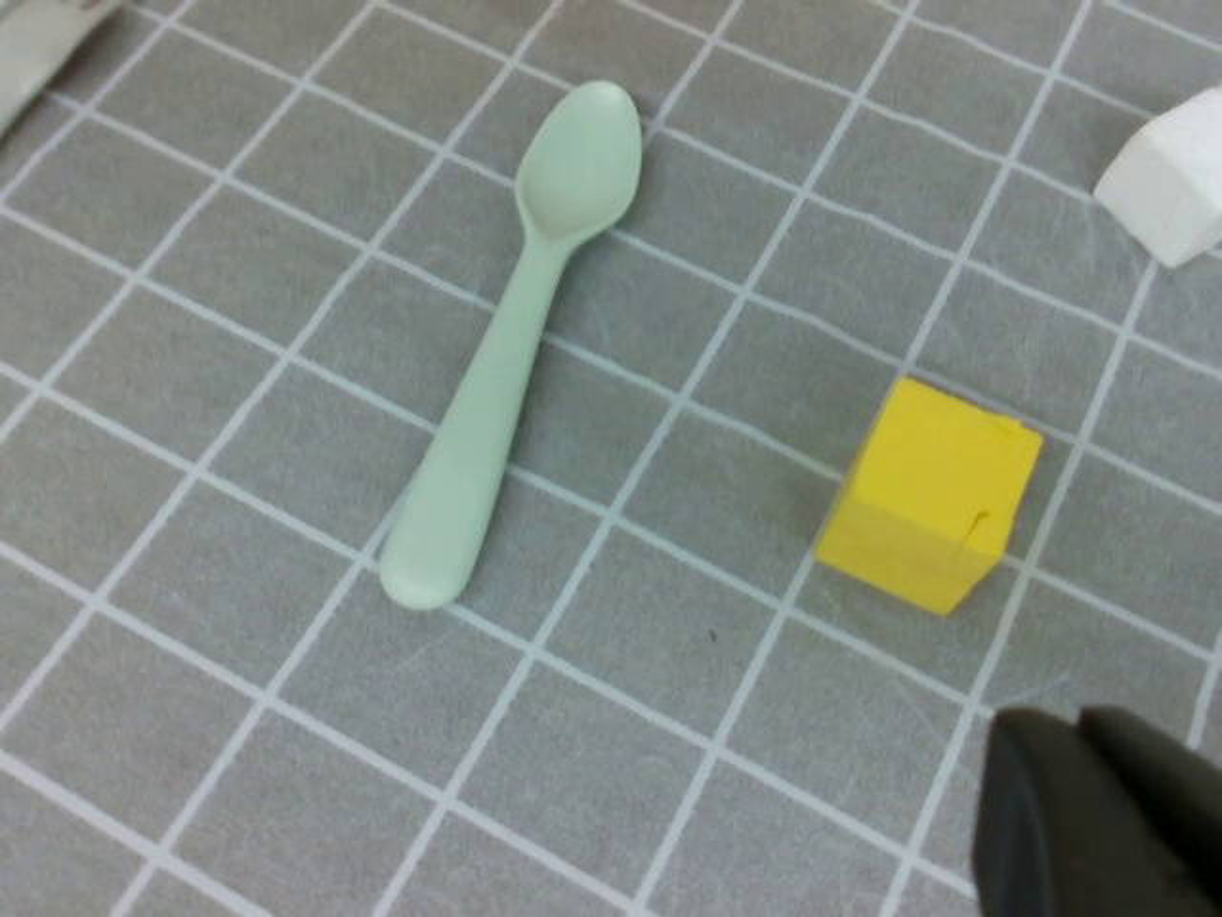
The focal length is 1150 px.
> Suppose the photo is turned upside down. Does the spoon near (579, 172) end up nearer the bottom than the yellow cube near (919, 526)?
yes
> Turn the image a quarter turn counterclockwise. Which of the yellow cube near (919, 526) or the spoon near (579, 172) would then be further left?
the spoon
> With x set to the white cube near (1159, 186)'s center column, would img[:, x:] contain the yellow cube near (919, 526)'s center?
no
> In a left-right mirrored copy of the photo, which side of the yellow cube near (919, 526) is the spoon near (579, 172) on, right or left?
right
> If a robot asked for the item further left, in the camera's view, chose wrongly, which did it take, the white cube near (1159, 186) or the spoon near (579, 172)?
the white cube
